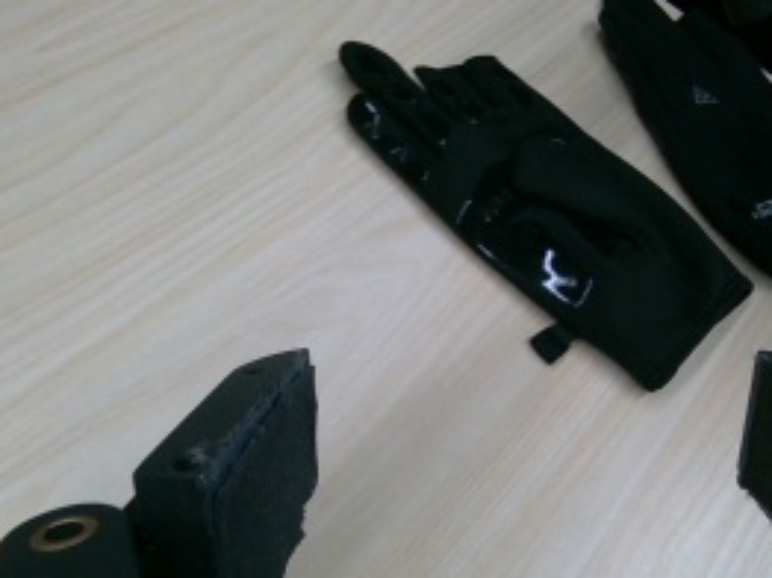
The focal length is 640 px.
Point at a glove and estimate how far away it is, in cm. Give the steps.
Position in the image: (549, 207)
Edge pixels: (384, 54), (684, 354)
Size in the image = sqrt((684 - 384)^2 + (354 - 54)^2) = 424 px
Actual size ≈ 19.8 cm
Depth = focal length * actual size / size in the image = 640 * 19.8 / 424 = 29.9 cm
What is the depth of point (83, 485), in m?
0.207
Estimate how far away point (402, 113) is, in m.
0.290
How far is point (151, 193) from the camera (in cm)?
26.0
